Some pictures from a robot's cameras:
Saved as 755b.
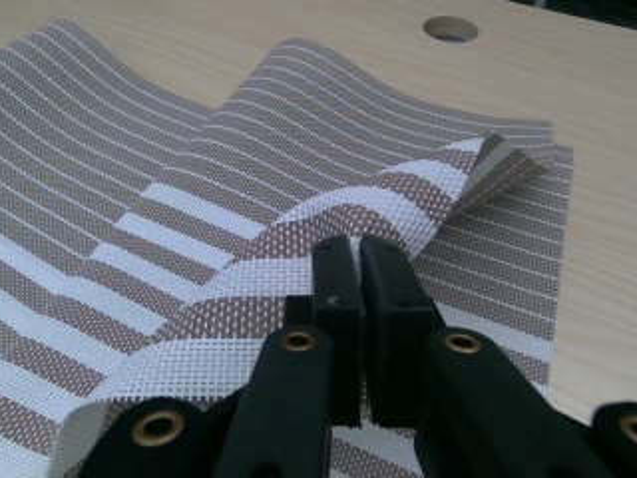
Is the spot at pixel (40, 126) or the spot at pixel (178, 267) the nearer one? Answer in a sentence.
Of the spot at pixel (40, 126) and the spot at pixel (178, 267), the camera is closer to the spot at pixel (178, 267).
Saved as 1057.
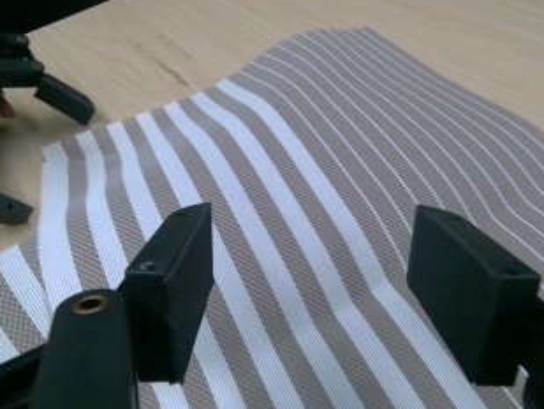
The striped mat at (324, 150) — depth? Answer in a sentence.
The striped mat at (324, 150) lies at roughly 244 mm from the camera.
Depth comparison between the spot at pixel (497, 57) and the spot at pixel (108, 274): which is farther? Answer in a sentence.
From the camera's viewpoint, the farther of the spot at pixel (497, 57) and the spot at pixel (108, 274) is the spot at pixel (497, 57).
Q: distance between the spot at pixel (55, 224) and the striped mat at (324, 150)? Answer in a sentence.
Taking depth into account, the spot at pixel (55, 224) and the striped mat at (324, 150) are 162 mm apart.
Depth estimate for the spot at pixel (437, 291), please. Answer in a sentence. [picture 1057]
The distance from the camera to the spot at pixel (437, 291) is 88 mm.
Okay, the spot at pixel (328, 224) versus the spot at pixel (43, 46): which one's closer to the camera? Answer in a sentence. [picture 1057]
The nearer to the camera, of the spot at pixel (328, 224) and the spot at pixel (43, 46), is the spot at pixel (328, 224).
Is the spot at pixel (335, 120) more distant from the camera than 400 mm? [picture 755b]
no
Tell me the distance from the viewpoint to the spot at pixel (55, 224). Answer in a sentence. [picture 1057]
The photo places the spot at pixel (55, 224) at a depth of 207 mm.
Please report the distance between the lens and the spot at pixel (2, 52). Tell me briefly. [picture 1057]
The depth of the spot at pixel (2, 52) is 270 mm.
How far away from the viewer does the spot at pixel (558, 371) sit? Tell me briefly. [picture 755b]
The spot at pixel (558, 371) sits 196 mm from the camera.
